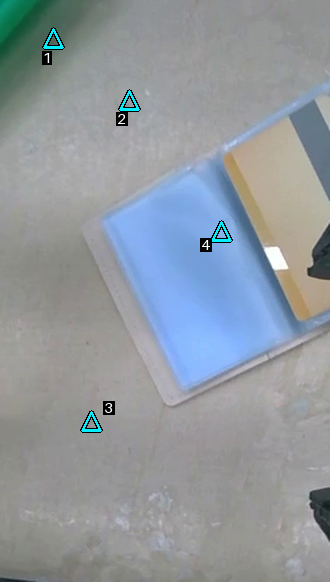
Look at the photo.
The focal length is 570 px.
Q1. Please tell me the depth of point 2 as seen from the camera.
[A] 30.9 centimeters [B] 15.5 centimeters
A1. A

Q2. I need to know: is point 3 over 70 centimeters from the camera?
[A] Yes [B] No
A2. B

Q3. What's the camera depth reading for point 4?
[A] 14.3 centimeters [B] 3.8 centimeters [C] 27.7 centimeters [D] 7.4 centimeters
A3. C

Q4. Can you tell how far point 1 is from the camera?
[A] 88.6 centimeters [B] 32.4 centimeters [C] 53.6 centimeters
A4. B

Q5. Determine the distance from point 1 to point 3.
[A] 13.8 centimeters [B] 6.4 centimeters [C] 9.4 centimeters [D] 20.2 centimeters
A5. D

